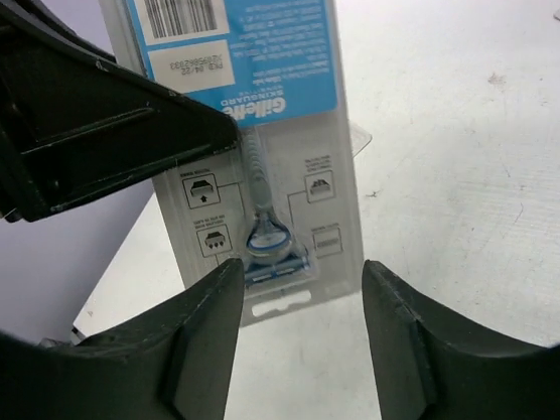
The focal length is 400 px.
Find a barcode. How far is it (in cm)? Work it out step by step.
Pixel: (178, 5)
Opposite edges: (146, 11), (211, 0)
Size in pixels = √((211 - 146)² + (11 - 0)²) = 66 px
Physical size ≈ 2.5 cm
Depth = focal length × physical size / size in pixels = 400 × 2.5 / 66 = 15.2 cm
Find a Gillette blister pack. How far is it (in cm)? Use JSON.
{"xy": [243, 43], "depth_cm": 16.3}
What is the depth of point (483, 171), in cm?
35.7
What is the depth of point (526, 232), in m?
0.311
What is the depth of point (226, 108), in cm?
17.0
